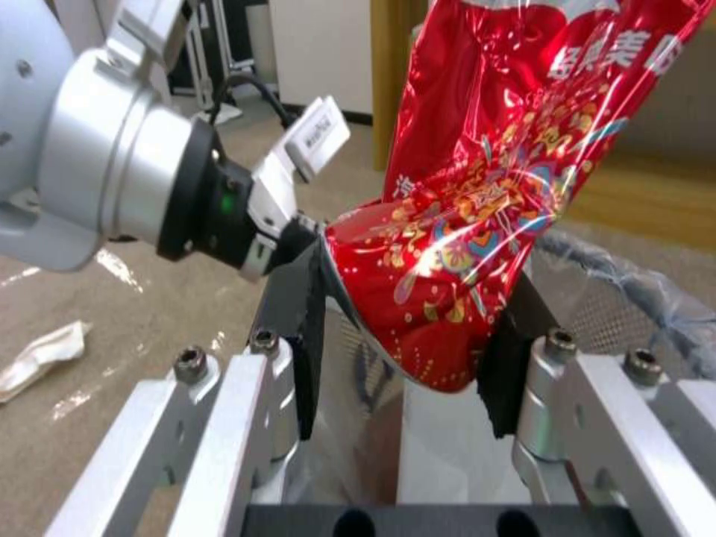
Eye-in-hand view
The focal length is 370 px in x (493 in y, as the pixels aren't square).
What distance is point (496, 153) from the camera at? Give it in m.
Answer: Point (496, 153) sits about 0.09 m away.
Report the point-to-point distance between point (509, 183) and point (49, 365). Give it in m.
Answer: It's about 0.99 m.
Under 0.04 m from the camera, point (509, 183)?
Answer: no
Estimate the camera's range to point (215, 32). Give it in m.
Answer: Approximately 2.45 m.
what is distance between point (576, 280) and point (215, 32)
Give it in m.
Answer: Approximately 2.75 m.
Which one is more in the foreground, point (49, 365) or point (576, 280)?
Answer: That would be point (576, 280).
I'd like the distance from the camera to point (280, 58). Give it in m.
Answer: Maybe 2.24 m.
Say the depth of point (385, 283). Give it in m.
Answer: Estimated at 0.09 m.
